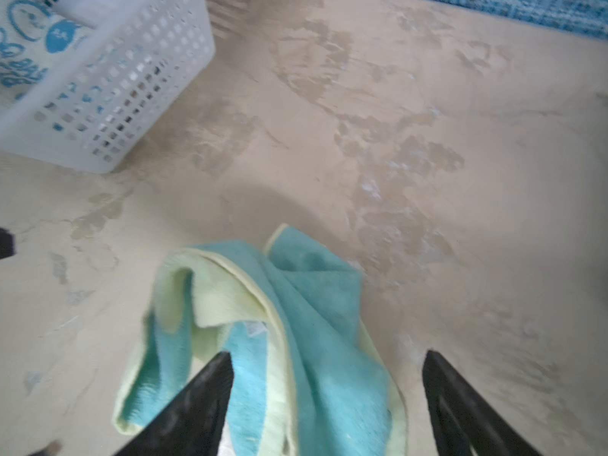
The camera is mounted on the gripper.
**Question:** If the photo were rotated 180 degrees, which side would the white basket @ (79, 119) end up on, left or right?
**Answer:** right

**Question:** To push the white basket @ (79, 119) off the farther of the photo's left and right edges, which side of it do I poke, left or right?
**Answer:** left

